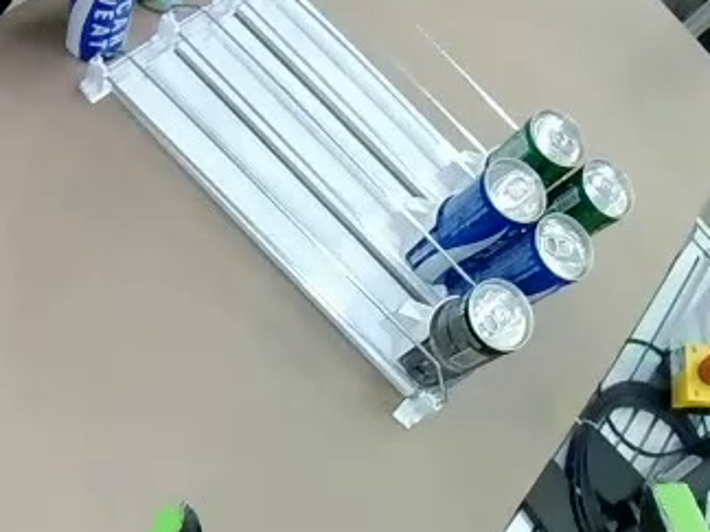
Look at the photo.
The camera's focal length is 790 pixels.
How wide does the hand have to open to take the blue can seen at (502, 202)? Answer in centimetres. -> The true width of the blue can seen at (502, 202) is 4cm.
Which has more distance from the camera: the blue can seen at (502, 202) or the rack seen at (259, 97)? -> Seen from the camera, of the rack seen at (259, 97) and the blue can seen at (502, 202) the further one is the rack.
